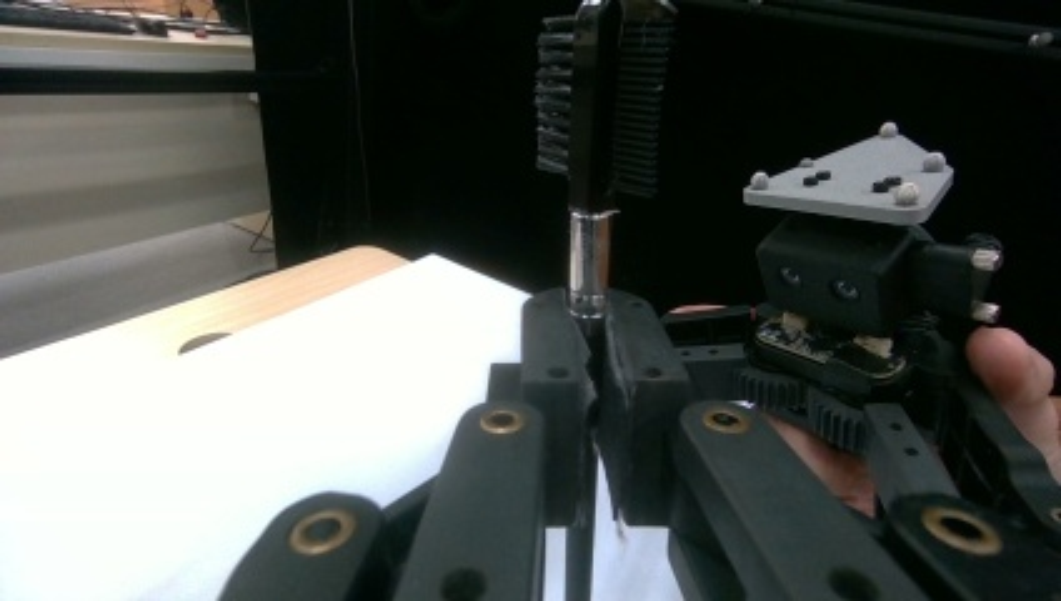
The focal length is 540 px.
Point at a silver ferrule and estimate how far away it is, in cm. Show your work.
Pixel: (591, 224)
Opposite edges: (588, 317), (592, 214)
Size in pixels = √((592 - 588)² + (317 - 214)²) = 103 px
Actual size ≈ 1.9 cm
Depth = focal length × actual size / size in pixels = 540 × 1.9 / 103 = 10.0 cm
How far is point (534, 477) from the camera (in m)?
0.061
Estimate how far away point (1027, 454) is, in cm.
13.4
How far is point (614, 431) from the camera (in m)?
0.084
